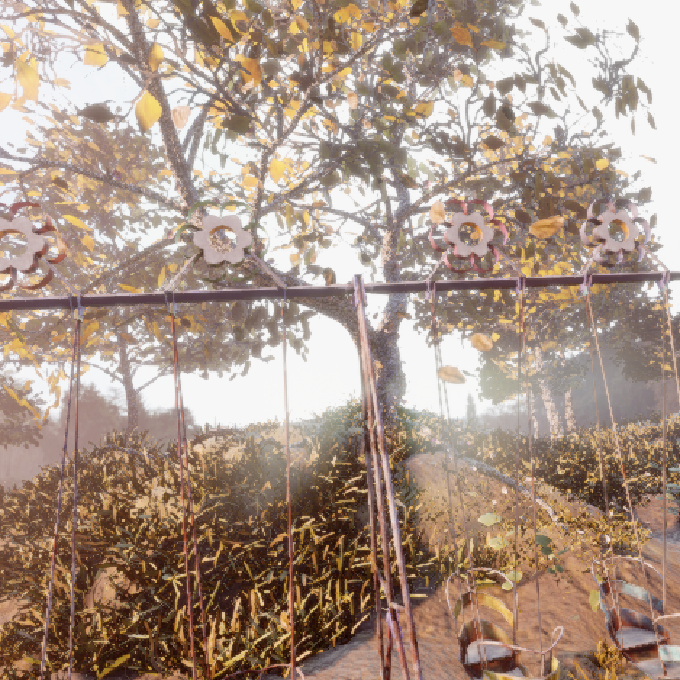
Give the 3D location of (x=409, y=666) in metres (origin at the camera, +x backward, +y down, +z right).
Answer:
(-7.83, 6.00, 1.28)

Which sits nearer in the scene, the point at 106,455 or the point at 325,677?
the point at 325,677

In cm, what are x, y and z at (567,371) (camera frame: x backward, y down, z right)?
(-4332, 320, 2227)

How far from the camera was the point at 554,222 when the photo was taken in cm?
325

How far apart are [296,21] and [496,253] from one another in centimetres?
1345

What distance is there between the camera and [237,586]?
10790 mm

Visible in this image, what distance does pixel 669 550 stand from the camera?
11.4m

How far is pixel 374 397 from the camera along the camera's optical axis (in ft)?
19.0

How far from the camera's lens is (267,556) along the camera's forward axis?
10571 mm

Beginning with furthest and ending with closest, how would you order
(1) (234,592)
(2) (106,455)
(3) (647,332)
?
(3) (647,332) → (2) (106,455) → (1) (234,592)

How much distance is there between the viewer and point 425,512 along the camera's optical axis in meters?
12.3

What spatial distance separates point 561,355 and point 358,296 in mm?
51198

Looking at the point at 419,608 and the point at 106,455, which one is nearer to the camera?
the point at 419,608

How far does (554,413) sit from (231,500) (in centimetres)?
3899

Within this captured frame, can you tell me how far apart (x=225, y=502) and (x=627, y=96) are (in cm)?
1759

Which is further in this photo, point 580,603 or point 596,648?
point 580,603

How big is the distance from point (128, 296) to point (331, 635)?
7.48 metres

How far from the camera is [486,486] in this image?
44.2ft

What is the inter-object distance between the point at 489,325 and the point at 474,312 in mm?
7287

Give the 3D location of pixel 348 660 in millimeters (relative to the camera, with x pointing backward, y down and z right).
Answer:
(-7997, 5940, 166)

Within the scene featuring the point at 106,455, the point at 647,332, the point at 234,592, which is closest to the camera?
the point at 234,592

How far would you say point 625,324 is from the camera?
155 ft

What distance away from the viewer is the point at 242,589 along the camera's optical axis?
10747 millimetres
